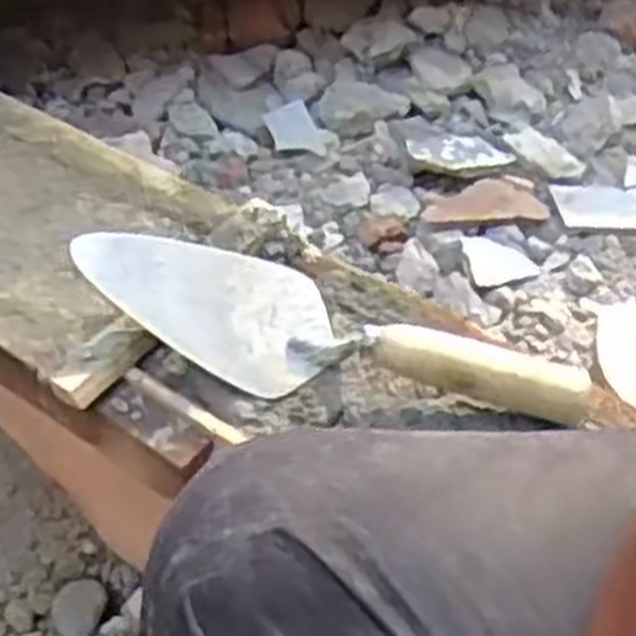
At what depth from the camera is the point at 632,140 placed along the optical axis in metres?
1.109

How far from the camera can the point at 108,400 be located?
670 millimetres

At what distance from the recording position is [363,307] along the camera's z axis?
72.7 cm

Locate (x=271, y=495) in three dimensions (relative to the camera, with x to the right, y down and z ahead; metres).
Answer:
(-0.018, 0.068, 0.414)

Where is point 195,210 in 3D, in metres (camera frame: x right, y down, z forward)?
(-0.088, -0.078, 0.783)

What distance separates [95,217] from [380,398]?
25.7cm

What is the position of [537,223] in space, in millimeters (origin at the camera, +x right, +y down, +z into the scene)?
(207, -89, 1015)

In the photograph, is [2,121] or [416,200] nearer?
[2,121]

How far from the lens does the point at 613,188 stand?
3.473 ft

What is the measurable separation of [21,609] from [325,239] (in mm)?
414

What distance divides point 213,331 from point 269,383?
0.159 ft

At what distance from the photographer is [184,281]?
26.85 inches

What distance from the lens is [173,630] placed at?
39.6 cm

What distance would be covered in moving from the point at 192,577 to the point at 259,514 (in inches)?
1.33

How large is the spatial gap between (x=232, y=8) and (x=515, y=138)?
35.0 cm

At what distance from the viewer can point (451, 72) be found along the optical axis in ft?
3.696

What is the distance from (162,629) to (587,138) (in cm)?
81.3

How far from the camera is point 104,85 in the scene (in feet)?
3.707

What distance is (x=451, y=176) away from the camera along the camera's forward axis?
3.401 ft
